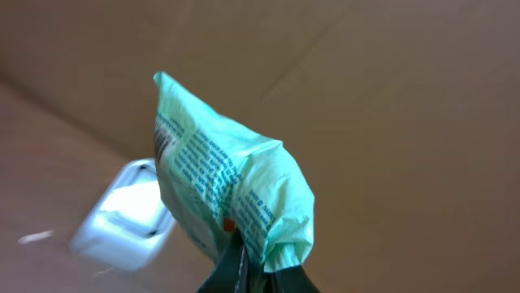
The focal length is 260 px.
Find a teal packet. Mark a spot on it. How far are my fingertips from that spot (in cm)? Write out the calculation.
Where the fingertips would meet: at (257, 242), depth ≈ 9.5 cm
Teal packet: at (233, 185), depth ≈ 9.1 cm
Ahead = object depth - fingertip depth = 9.1 - 9.5 = -0.4 cm
Right of the fingertips ≈ -0.8 cm
Down from the fingertips ≈ -2.1 cm
Distance = √(ahead² + right² + down²) = √((-0.4)² + (-0.8)² + (-2.1)²) = 2.3 cm
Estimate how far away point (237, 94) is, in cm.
34.9
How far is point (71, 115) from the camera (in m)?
0.413
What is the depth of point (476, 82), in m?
0.290
